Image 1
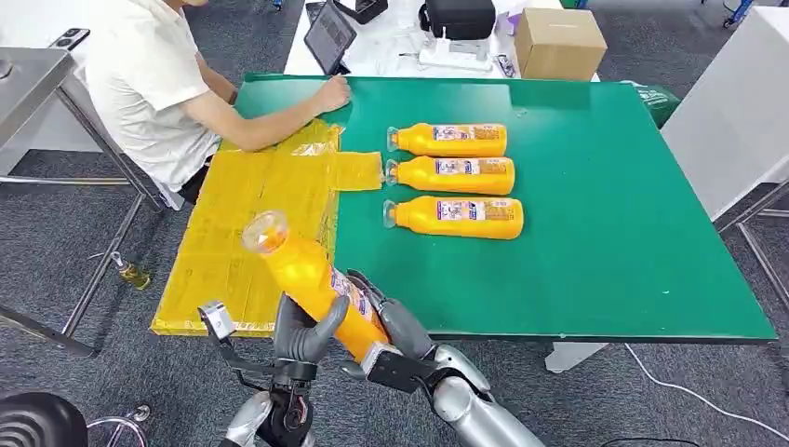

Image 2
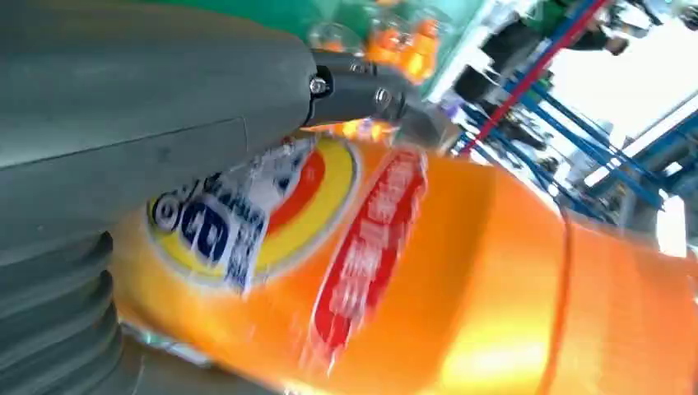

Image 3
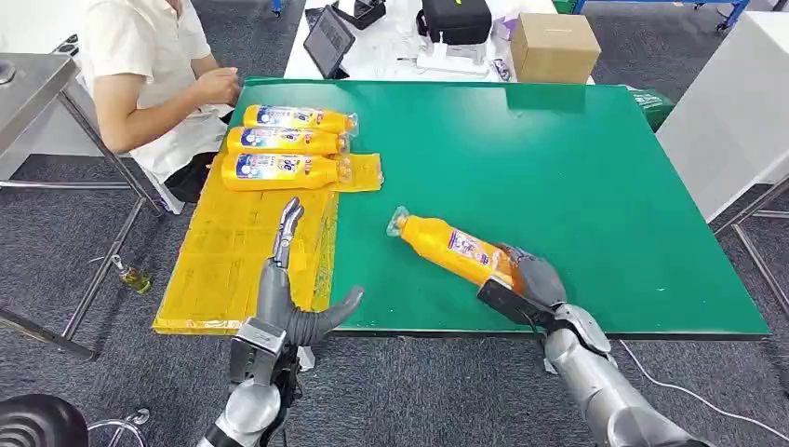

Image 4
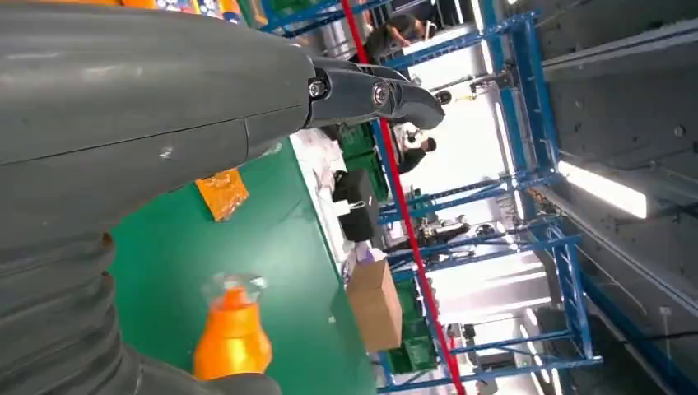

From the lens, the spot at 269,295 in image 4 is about 655 millimeters away.
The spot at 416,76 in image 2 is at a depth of 587 millimeters.
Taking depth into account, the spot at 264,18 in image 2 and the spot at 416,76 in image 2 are 310 millimeters apart.
